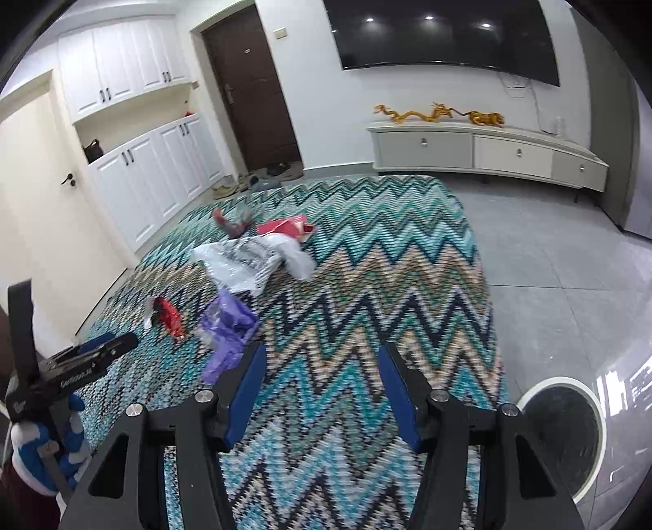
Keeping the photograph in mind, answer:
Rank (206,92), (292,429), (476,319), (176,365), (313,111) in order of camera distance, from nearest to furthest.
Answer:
(292,429)
(476,319)
(176,365)
(313,111)
(206,92)

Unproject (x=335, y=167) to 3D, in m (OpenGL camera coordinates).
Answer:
(0.104, 0.892, -1.775)

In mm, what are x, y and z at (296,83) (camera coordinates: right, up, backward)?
(-184, 1424, -1359)

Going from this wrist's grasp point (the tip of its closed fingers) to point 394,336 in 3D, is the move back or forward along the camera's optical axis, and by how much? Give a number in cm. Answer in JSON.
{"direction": "forward", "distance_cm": 6.2}

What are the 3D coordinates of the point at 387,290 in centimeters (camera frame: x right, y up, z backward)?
(6.1, -0.6, -22.8)

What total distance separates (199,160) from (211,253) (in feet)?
8.116

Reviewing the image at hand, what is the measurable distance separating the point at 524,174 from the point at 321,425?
1.762 meters

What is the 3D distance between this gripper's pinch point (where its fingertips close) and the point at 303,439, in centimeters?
7.3

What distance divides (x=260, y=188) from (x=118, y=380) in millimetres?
1915

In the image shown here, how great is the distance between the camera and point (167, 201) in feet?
6.002

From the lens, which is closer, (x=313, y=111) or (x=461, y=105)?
(x=461, y=105)

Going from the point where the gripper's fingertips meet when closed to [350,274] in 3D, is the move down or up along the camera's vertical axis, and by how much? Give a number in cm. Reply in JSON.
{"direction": "up", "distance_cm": 4.7}

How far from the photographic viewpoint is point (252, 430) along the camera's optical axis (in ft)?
0.516

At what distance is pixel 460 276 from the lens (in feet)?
0.707

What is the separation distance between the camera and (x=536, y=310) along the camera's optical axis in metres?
0.629

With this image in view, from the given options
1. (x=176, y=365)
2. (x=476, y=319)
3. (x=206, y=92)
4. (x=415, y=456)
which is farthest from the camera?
(x=206, y=92)

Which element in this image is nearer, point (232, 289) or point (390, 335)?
point (390, 335)

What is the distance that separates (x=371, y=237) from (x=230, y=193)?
2196 mm

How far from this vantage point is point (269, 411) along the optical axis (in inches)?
6.58

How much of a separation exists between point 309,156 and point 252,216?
164.2 cm

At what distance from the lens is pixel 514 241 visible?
2.911 ft

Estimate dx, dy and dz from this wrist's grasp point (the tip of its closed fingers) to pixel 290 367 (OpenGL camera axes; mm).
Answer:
(-26, -31, -64)

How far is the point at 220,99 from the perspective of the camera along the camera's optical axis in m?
1.987

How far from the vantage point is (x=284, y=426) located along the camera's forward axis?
156 millimetres

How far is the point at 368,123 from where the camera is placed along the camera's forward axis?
146.0 centimetres

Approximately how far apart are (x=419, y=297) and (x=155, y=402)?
0.893 ft

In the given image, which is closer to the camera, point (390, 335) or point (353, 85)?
point (390, 335)
